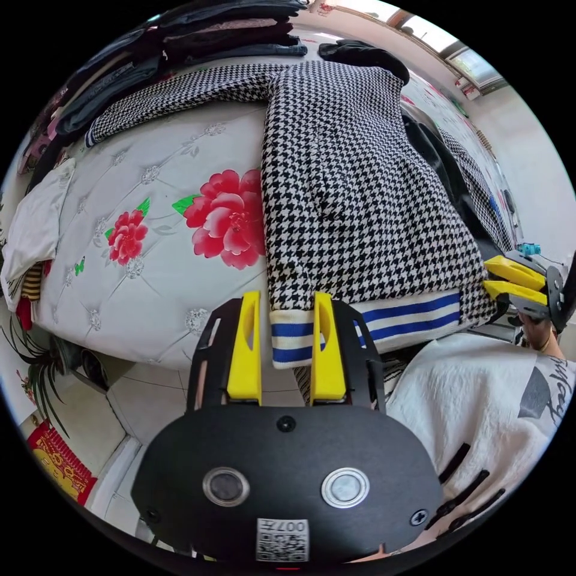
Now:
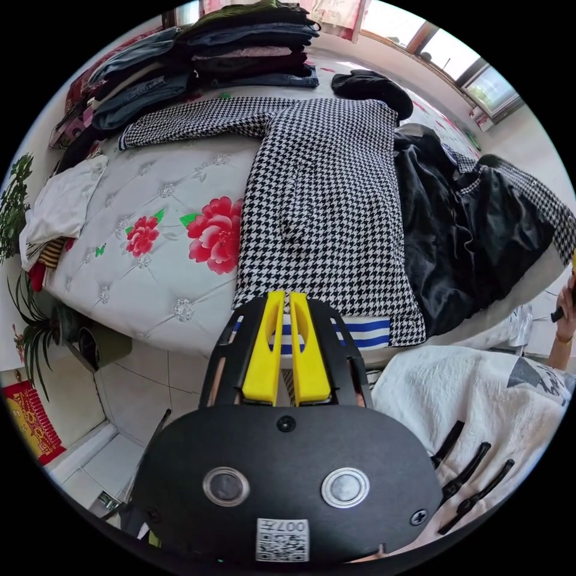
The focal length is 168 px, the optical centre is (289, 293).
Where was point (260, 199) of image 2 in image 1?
[285, 165]
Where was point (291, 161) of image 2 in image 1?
[309, 122]
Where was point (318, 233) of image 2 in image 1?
[358, 205]
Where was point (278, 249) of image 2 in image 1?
[316, 229]
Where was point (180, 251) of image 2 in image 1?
[180, 246]
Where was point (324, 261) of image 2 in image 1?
[372, 237]
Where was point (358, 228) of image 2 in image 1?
[397, 196]
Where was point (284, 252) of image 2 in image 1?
[323, 232]
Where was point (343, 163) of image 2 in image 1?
[360, 128]
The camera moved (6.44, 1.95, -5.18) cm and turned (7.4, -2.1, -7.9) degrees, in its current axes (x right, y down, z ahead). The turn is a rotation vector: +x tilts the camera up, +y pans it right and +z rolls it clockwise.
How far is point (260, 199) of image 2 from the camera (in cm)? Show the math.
Same point in image 1: (285, 165)
Lens distortion: too large to triangulate
Depth ≈ 23.4 cm
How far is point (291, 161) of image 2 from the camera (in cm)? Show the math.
Same point in image 1: (309, 122)
Lens distortion: too large to triangulate
Depth ≈ 24.9 cm
